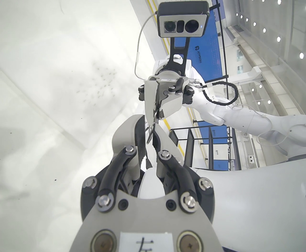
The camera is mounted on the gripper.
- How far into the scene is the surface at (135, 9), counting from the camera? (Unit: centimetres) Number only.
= 169.7
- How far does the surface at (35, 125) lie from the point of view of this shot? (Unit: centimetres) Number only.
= 17.0
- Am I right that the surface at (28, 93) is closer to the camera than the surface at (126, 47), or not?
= Yes.
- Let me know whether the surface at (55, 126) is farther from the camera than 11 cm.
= Yes.
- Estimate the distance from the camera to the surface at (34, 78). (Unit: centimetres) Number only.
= 17.0
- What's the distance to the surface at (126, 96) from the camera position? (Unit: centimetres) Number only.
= 36.7
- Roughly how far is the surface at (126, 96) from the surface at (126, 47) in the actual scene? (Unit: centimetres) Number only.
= 16.7
